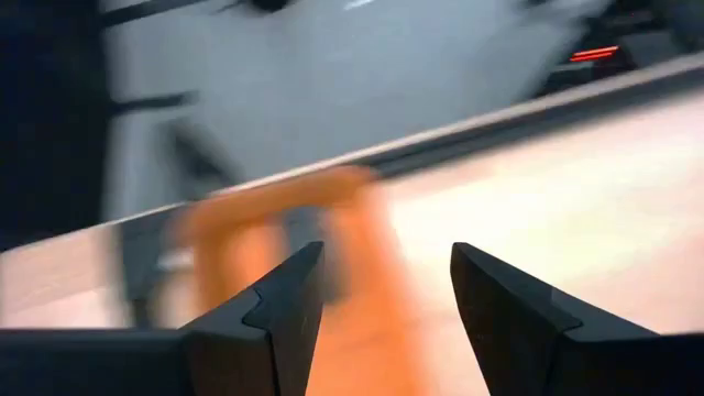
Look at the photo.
### Estimate how far from the lens the orange tray @ (244, 260) is. Answer in m.
In camera coordinates, the orange tray @ (244, 260) has a depth of 0.275 meters.

### From where this photo was taken, how far away is the point at (63, 242), in m?
Judging by eye, the point at (63, 242) is 0.287 meters from the camera.

### I'm wondering how far the point at (649, 117) is from the point at (534, 158). Answer in m.
Going straight from the point at (534, 158) to the point at (649, 117) covers 0.103 meters.

### From the camera, how far is the point at (649, 117), in m?
From the viewpoint of this photo, the point at (649, 117) is 0.288 meters away.

### does the camera sit more than 0.4 meters from the point at (565, 251)
Answer yes or no.
no

### Based on this photo, what's the distance between the orange tray @ (244, 260) and the point at (548, 183), in m?
The real-world distance between the orange tray @ (244, 260) and the point at (548, 183) is approximately 0.245 meters.

